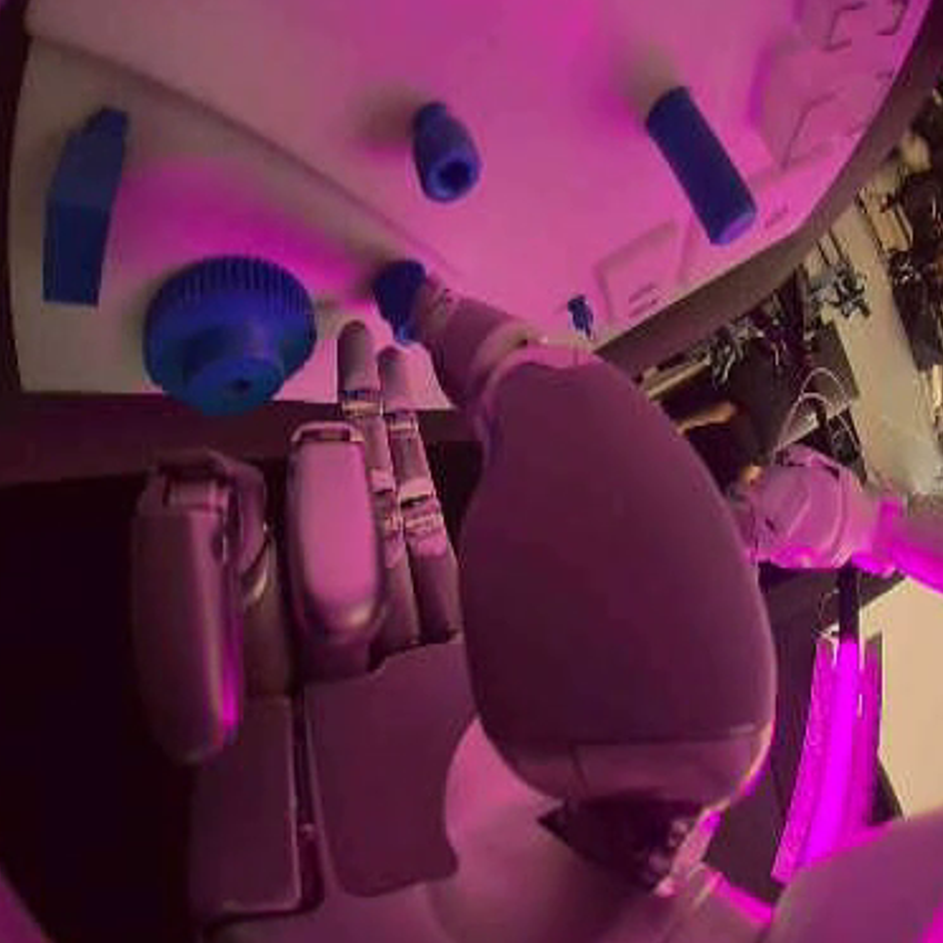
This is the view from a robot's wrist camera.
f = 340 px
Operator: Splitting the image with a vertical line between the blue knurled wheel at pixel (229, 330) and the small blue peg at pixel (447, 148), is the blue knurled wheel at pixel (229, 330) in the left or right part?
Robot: left
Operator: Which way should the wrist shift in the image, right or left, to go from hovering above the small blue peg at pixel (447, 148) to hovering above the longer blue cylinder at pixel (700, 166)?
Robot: right
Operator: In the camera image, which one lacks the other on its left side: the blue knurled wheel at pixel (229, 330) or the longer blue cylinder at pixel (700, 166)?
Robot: the blue knurled wheel
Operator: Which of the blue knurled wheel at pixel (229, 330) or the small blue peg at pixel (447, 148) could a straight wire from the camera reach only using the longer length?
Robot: the blue knurled wheel
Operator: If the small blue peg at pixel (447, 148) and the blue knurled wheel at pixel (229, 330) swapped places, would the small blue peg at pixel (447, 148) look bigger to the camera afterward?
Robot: no
